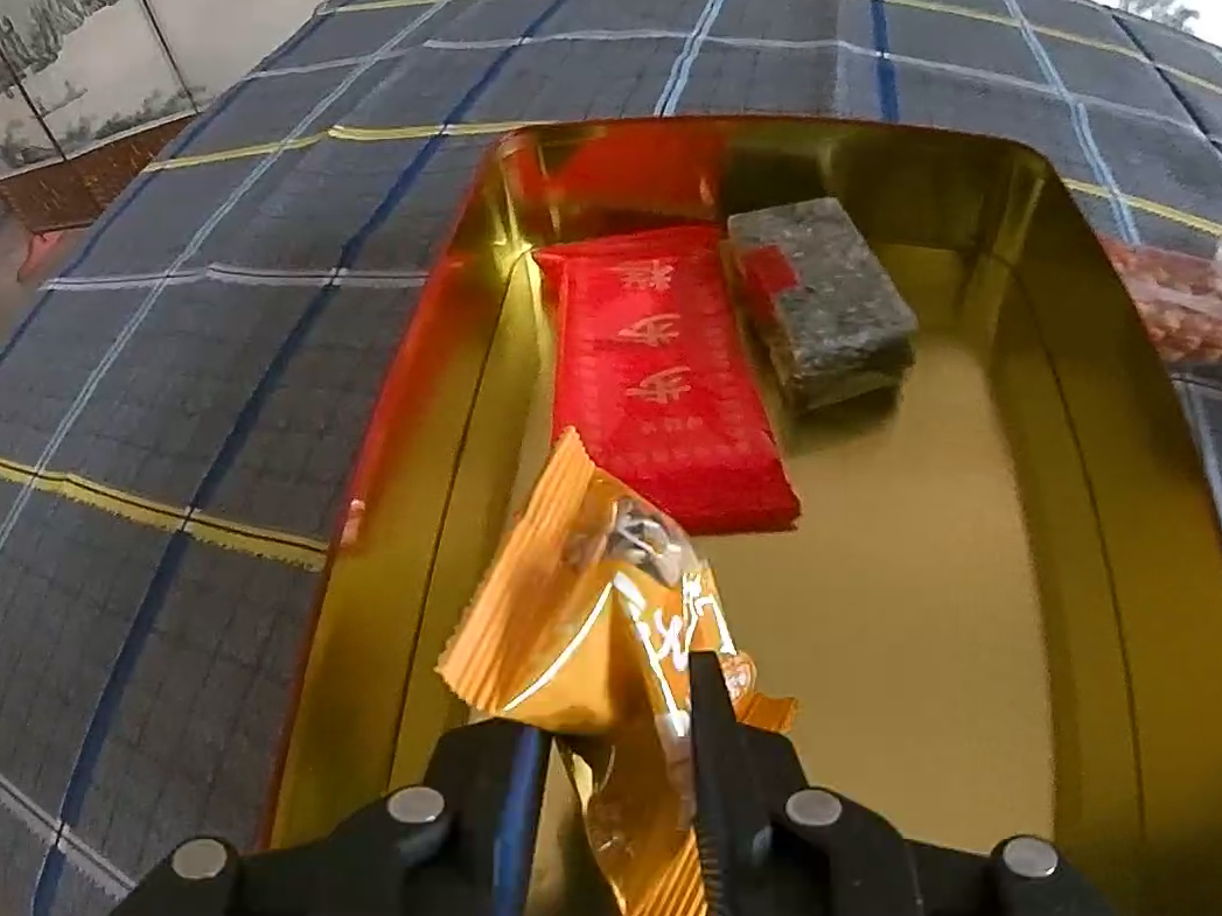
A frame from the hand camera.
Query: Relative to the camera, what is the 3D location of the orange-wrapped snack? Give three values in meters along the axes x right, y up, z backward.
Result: (-0.001, -0.020, -0.101)
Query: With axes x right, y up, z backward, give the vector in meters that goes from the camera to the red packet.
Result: (0.016, 0.024, -0.185)
